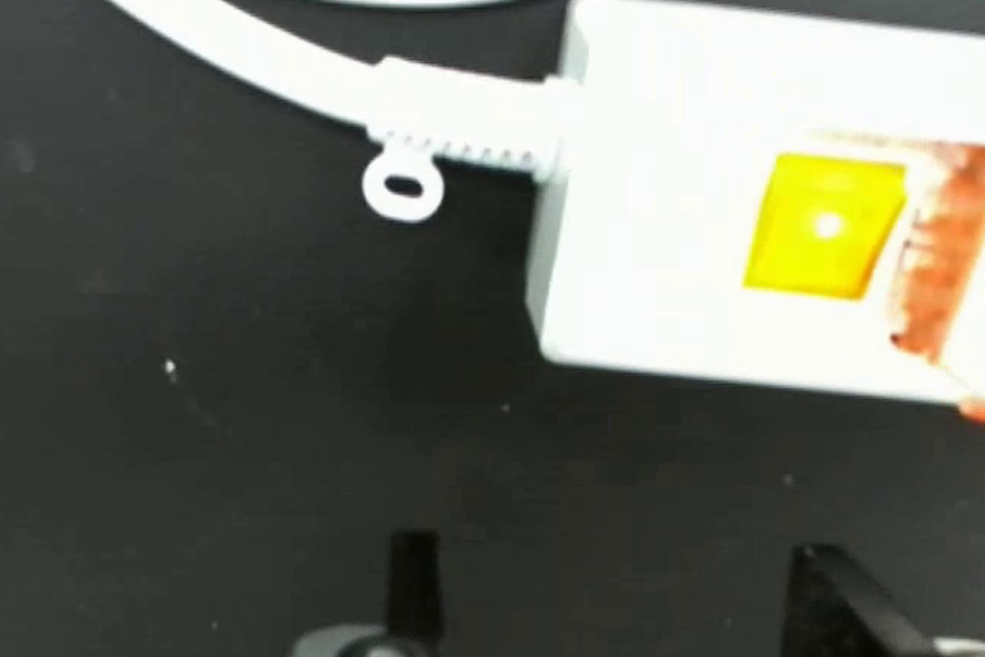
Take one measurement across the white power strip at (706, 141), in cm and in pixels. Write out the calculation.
Actual span ≈ 5.8 cm
Edges: (665, 373), (731, 7)
Span in the image = sqrt((731 - 665)^2 + (373 - 7)^2) = 372 px
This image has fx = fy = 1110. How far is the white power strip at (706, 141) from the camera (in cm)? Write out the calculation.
Depth = focal length * actual span / span in the image = 1110 * 5.8 / 372 = 17.3 cm
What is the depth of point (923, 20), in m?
0.182
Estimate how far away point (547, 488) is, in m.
0.231
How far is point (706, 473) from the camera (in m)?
0.228
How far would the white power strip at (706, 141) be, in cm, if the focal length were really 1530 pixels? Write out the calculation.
Depth = focal length * actual span / span in the image = 1530 * 5.8 / 372 = 23.9 cm
